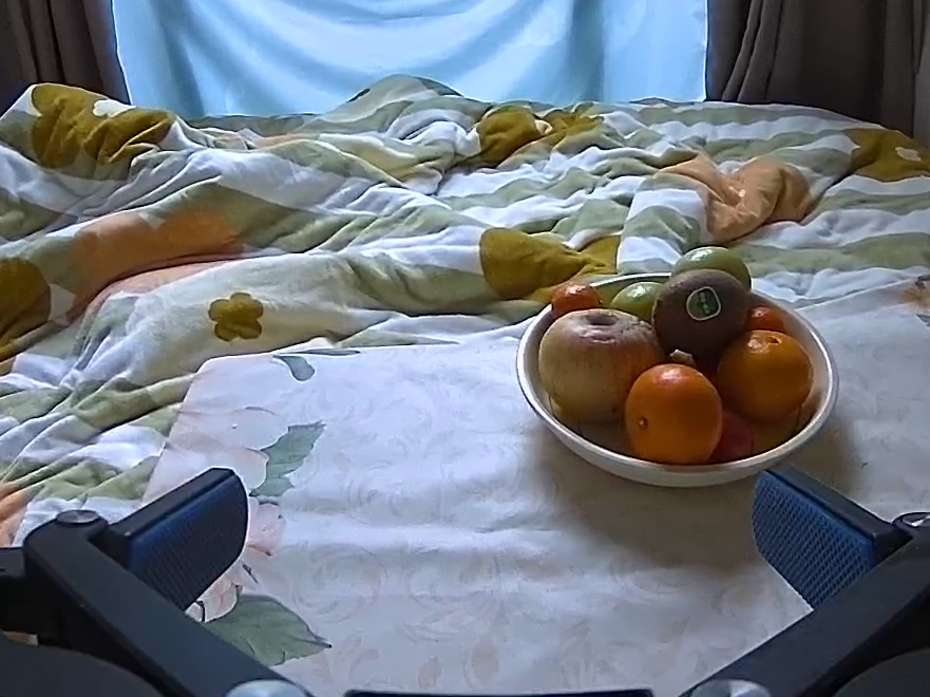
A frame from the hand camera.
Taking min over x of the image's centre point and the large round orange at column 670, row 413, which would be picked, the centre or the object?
the centre

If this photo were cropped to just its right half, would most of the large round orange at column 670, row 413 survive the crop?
yes

